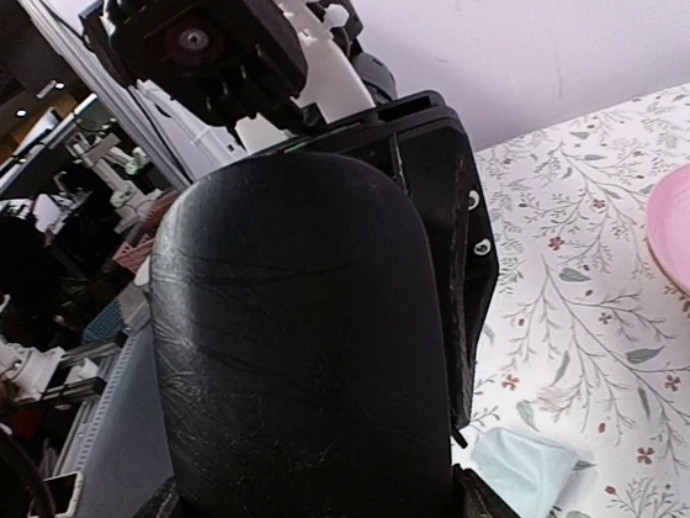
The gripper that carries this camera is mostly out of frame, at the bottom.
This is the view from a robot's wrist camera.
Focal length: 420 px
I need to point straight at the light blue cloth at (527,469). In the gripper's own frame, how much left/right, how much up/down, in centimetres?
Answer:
The alignment correction needed for the light blue cloth at (527,469) in the end effector's frame is 15.7 centimetres to the right and 15.4 centimetres down.
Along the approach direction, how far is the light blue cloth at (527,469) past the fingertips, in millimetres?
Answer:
That'd be 119 millimetres.
